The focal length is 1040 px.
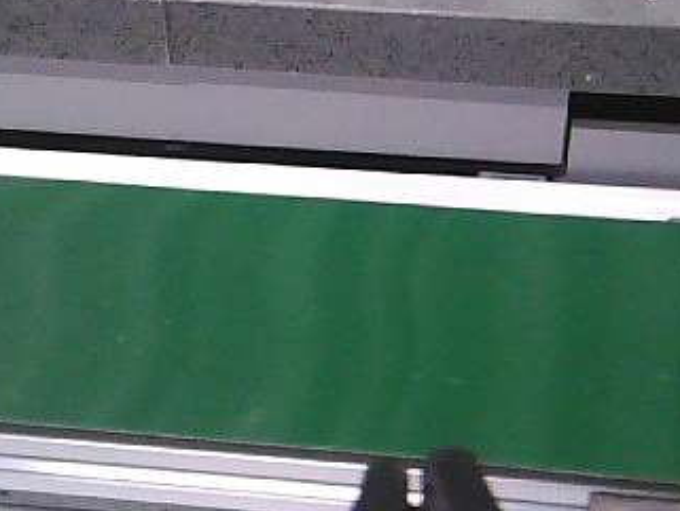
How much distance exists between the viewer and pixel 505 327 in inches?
13.07

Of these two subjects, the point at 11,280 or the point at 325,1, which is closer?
the point at 11,280

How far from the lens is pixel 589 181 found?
0.598 metres

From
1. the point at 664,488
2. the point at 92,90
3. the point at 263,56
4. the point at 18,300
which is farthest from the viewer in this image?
the point at 92,90

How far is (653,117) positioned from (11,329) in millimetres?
386

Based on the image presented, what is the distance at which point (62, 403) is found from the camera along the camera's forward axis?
0.302 meters

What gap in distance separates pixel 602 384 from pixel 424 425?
56 mm

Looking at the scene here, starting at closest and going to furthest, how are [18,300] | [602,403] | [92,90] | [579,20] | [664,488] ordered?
[664,488] < [602,403] < [18,300] < [579,20] < [92,90]

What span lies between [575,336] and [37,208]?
210 mm

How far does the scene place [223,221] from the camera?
1.303 feet

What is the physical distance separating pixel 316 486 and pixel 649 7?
38.0cm

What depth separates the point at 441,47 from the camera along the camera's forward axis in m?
0.555

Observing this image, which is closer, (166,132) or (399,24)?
(399,24)

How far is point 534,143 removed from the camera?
1.929 feet

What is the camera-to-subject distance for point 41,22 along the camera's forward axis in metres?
0.584

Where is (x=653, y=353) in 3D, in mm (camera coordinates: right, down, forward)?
(97, 30, 318)

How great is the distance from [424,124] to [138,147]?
0.558 feet

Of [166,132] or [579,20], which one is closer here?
[579,20]

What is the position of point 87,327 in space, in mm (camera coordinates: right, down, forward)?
(-79, 23, 336)

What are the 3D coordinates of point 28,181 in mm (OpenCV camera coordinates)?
(-124, -30, 427)

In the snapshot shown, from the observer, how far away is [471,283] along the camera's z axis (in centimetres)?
35.5

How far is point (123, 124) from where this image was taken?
0.622 meters

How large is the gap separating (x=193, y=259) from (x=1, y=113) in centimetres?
31.0
